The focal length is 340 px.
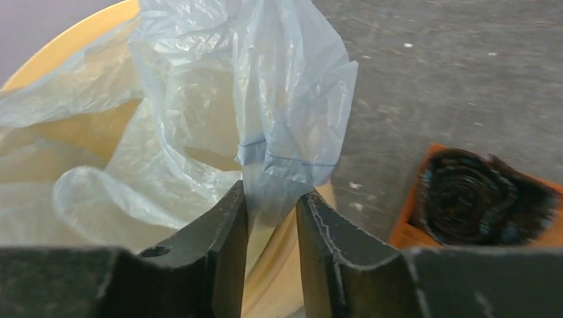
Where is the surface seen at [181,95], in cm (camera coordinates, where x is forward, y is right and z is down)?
(18.4, -5.4, -3.5)

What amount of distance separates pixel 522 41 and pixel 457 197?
22.7 centimetres

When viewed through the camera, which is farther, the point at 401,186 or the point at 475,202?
the point at 401,186

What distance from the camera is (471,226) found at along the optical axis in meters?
0.309

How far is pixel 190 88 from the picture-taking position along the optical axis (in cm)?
18.1

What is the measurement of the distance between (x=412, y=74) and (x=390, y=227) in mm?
195

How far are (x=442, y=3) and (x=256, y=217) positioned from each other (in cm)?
46.0

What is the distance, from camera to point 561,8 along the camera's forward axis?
0.412 metres

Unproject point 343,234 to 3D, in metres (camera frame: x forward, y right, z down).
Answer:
(0.086, 0.015, 0.019)

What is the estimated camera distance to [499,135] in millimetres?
378

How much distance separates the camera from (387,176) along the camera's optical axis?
15.47 inches

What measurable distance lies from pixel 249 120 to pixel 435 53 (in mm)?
389

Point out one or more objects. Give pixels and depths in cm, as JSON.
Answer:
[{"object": "bag", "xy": [258, 76], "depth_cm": 12.6}]

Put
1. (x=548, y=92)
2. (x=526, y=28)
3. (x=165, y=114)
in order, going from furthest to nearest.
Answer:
(x=526, y=28) > (x=548, y=92) > (x=165, y=114)

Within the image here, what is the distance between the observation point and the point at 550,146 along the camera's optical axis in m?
0.361

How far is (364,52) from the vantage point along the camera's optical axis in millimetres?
459

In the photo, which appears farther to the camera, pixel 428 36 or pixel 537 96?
pixel 428 36

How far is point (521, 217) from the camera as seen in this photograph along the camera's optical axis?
28.8cm
